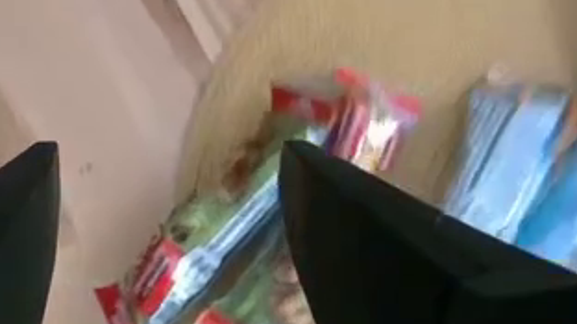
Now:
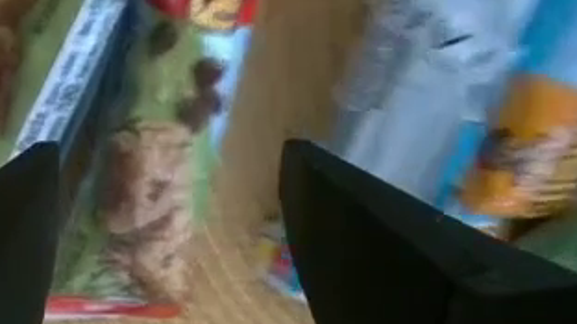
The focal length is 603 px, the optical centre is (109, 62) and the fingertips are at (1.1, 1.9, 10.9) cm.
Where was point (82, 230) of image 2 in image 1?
[253, 277]
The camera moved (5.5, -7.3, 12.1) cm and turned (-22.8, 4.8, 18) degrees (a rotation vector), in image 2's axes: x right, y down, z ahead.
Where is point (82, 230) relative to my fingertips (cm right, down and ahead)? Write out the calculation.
Same point in image 1: (253, 277)
Lens distortion: small
Corrected for the turn = (253, 277) rotated by (22.8, -4.8, -18) degrees = (215, -13)
Disparity in y = -13 - 230 = -243 px
Pixels from centre = -13 - 62 = -75 px
Depth = (focal length × move down - pixels from centre × move ahead) / disparity = (603 × (-7.3) - (-75) × 12.1) / (-243) = (-4401.9 - (-907.5)) / (-243) = -3494.4 / (-243) = 14.4 cm
Right of the camera = (x - centre x) × depth / focal length = (82 - 109) × 14.4 / 603 = -0.6 cm
Down from the camera = (y - centre y) × depth / focal length = (230 - 62) × 14.4 / 603 = 4.0 cm
Offset = (right, down, depth) - fingertips = (-0.6, 4.0, 14.4) - (1.1, 1.9, 10.9) = (-1.7, 2.1, 3.5) cm
If I closed now, would that point be between the fingertips? no
